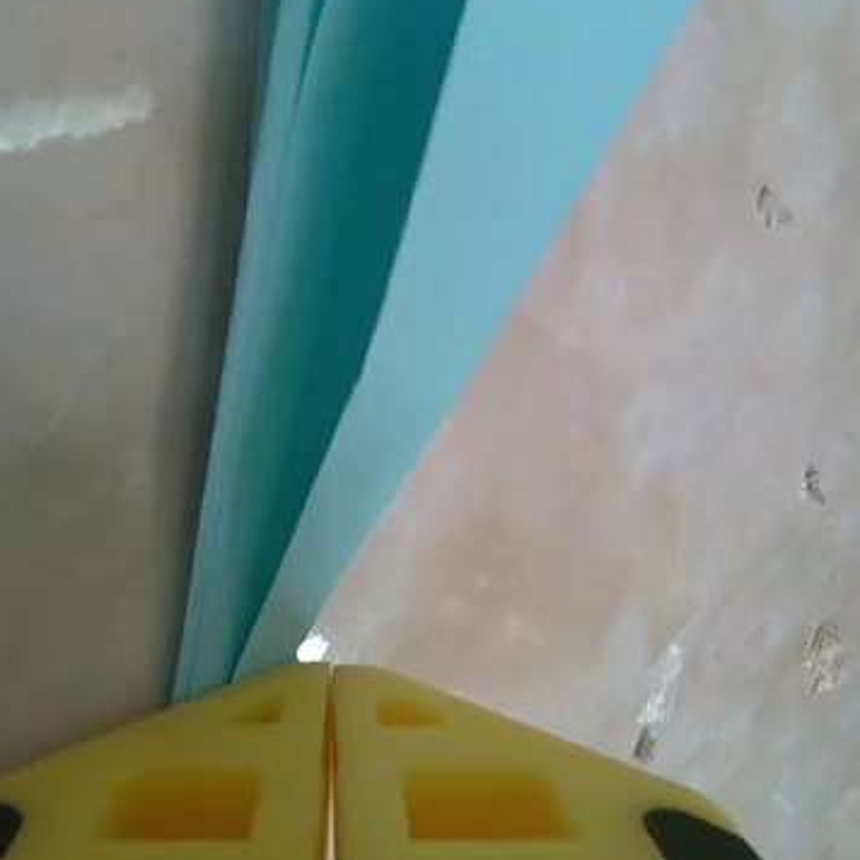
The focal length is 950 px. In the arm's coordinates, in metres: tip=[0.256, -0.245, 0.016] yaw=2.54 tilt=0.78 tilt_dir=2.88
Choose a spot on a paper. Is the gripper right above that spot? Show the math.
Paper: pixel (363, 259)
Where the gripper would land: (307, 696)
Offset right in the image ≈ 0.004 m
Offset up in the image ≈ 0.044 m
Image right, in the arm's axes = (cos(yaw), sin(yaw)) = (cos(2.54), sin(2.54)) = (-0.824, 0.566)
Image up, in the arm's axes = (-sin(yaw), cos(yaw)) = (-0.566, -0.824)
Move = offset right × image right + offset up × image up = 0.004 × (-0.824, 0.566) + 0.044 × (-0.566, -0.824) = (-0.028, -0.034) m
Goal = tip + move = (0.256, -0.245) + (-0.028, -0.034) = (0.228, -0.279) m
Length of the move = √((-0.028)² + (-0.034)²) = 0.044 m
Lined up (within 0.02 m)? 0.044 ≥ 0.02, so no
